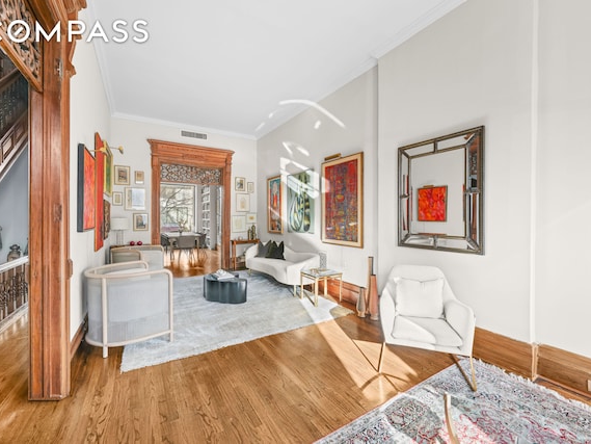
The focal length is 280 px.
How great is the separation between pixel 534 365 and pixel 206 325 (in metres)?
3.25

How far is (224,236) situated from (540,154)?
19.7ft

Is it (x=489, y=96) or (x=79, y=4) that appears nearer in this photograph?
(x=79, y=4)

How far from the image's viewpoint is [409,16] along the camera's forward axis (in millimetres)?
3038

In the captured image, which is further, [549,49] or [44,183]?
[549,49]

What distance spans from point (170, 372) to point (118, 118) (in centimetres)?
553

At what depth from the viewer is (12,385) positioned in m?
2.17

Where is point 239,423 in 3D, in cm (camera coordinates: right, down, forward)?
(-36, 130, 179)

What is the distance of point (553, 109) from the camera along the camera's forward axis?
226cm

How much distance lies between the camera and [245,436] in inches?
66.2

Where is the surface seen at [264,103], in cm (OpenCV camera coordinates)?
(-59, -225, 525)

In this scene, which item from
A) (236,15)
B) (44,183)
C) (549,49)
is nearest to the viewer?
(44,183)

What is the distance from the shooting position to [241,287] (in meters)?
4.17

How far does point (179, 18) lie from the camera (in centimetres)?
303

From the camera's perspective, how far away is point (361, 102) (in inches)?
162

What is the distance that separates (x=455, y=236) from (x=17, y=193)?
568 centimetres

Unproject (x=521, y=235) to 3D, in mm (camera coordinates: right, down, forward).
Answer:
(1947, 116, 2388)

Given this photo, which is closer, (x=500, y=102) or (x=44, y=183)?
(x=44, y=183)

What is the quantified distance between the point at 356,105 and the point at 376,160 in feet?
3.21

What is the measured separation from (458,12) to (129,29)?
363cm

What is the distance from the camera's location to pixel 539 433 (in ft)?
5.66

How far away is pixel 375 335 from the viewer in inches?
125

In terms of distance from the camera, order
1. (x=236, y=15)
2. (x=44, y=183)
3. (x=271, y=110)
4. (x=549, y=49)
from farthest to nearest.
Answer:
(x=271, y=110) → (x=236, y=15) → (x=549, y=49) → (x=44, y=183)
